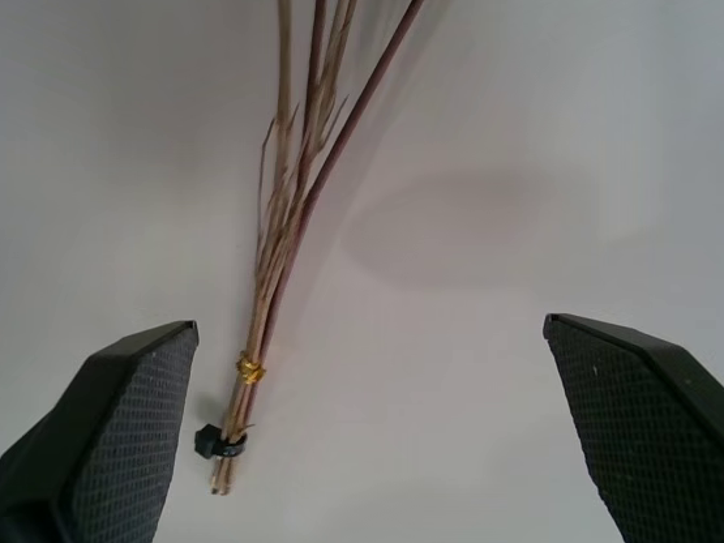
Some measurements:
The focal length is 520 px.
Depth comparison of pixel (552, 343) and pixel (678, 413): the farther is pixel (552, 343).
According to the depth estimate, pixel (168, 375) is 87 millimeters from the camera.
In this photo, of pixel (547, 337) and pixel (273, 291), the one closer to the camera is pixel (547, 337).
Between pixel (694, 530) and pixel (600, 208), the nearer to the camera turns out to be pixel (694, 530).
